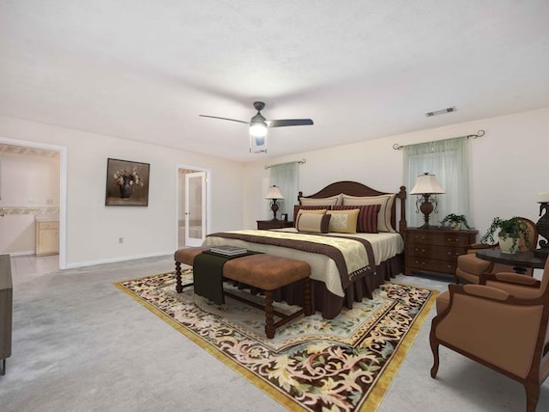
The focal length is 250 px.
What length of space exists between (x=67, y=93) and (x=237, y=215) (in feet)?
15.0

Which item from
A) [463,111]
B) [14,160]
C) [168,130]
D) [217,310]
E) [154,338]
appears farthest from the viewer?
[14,160]

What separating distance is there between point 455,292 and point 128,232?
5.45m

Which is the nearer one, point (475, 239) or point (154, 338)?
point (154, 338)

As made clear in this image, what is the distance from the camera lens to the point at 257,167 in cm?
691

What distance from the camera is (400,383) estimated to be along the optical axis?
149cm

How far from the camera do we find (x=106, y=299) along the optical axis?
2965 millimetres

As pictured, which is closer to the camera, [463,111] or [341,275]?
[341,275]

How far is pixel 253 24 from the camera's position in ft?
5.96

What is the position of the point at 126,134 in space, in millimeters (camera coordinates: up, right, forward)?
(1310, -2693, 4731)

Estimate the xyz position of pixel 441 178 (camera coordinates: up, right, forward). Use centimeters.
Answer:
(43, 267, 387)

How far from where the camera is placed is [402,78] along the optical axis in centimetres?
249

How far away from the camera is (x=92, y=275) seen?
398 centimetres

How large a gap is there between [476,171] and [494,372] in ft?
9.89

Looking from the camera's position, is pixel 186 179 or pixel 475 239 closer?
pixel 475 239

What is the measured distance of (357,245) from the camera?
280 cm

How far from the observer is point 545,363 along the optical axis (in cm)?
118

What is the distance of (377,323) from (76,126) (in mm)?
5312

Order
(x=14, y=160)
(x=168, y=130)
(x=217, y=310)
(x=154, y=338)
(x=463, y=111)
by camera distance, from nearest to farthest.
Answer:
1. (x=154, y=338)
2. (x=217, y=310)
3. (x=463, y=111)
4. (x=168, y=130)
5. (x=14, y=160)

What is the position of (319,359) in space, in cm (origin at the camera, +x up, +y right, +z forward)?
(-107, 32, 174)

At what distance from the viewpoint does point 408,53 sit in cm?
208

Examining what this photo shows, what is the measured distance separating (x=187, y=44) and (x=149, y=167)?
3823mm

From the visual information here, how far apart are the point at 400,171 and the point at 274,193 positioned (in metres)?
2.68
